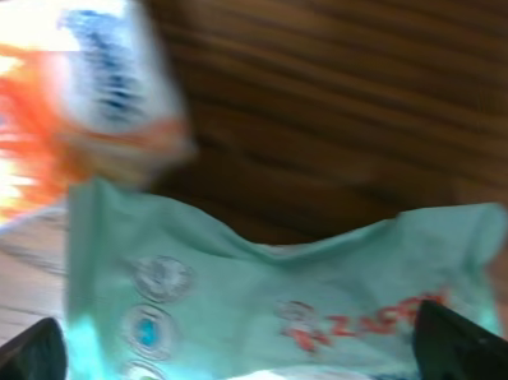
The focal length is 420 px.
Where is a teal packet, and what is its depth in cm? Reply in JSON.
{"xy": [234, 333], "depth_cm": 11.2}
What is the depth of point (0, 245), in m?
0.13
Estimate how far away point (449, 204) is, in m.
0.13
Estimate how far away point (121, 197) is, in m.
0.11
